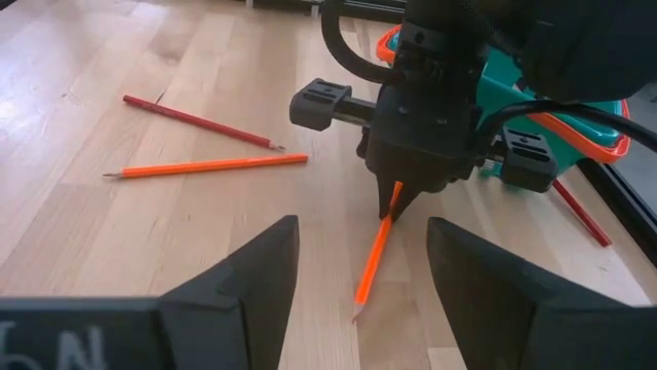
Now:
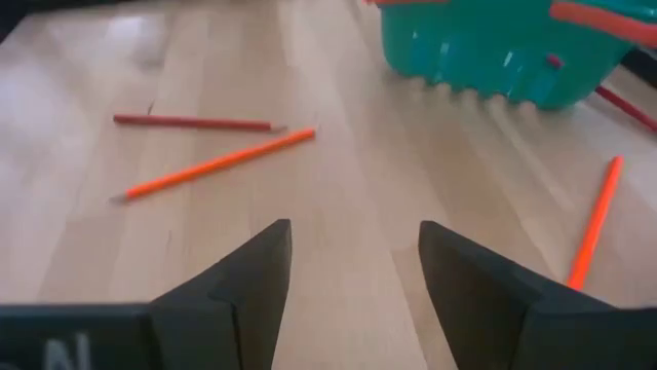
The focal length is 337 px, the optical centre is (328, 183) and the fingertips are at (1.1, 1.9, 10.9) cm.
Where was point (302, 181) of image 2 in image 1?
[288, 200]
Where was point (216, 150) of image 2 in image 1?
[215, 152]
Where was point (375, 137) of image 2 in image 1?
[360, 176]
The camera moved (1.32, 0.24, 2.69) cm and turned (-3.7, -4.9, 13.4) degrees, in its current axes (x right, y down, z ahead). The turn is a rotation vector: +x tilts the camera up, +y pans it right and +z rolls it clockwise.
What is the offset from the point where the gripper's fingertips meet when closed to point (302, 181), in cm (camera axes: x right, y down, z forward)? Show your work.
Match in image 1: (288, 200)
Lens distortion: small
Without the rotation = (288, 200) rotated by (3.7, 4.9, -13.4) degrees = (319, 184)
Shift in x = 319 - 302 = 17 px
Pixels from centre = 319 - 328 = -9 px
Depth = (focal length × move right - pixels from centre × move ahead) / shift = (337 × 1.32 - (-9) × 2.69) / 17 = (444.84 - (-24.21)) / 17 = 469.05 / 17 = 27.6 cm
Right of the camera = (x - centre x) × depth / focal length = (302 - 328) × 27.6 / 337 = -2.1 cm
Down from the camera = (y - centre y) × depth / focal length = (181 - 183) × 27.6 / 337 = -0.2 cm
Offset = (right, down, depth) - fingertips = (-2.1, -0.2, 27.6) - (1.1, 1.9, 10.9) = (-3.2, -2.1, 16.7) cm
If I closed now, would that point be between the fingertips? no
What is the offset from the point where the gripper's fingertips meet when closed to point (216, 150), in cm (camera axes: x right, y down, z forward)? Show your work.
Match in image 1: (215, 152)
Lens distortion: small
Without the rotation = (215, 152) rotated by (3.7, 4.9, -13.4) degrees = (239, 154)
Shift in x = 239 - 216 = 23 px
Pixels from centre = 239 - 328 = -89 px
Depth = (focal length × move right - pixels from centre × move ahead) / shift = (337 × 1.32 - (-89) × 2.69) / 23 = (444.84 - (-239.41)) / 23 = 684.25 / 23 = 29.8 cm
Right of the camera = (x - centre x) × depth / focal length = (216 - 328) × 29.8 / 337 = -9.9 cm
Down from the camera = (y - centre y) × depth / focal length = (150 - 183) × 29.8 / 337 = -2.9 cm
Offset = (right, down, depth) - fingertips = (-9.9, -2.9, 29.8) - (1.1, 1.9, 10.9) = (-11.0, -4.8, 18.9) cm
If I closed now, would that point be between the fingertips? no
